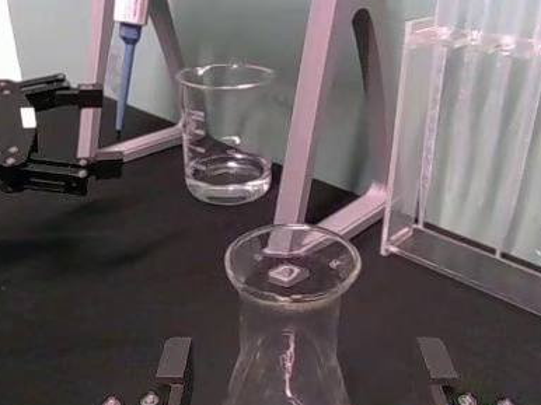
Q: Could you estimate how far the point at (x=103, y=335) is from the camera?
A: ~14.3 inches
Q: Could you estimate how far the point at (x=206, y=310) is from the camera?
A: ~15.3 inches
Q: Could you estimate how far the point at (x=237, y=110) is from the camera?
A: ~19.1 inches
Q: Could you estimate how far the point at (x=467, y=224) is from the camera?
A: ~18.6 inches
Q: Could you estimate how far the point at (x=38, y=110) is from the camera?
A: ~15.6 inches
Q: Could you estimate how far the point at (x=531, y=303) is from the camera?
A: ~15.5 inches
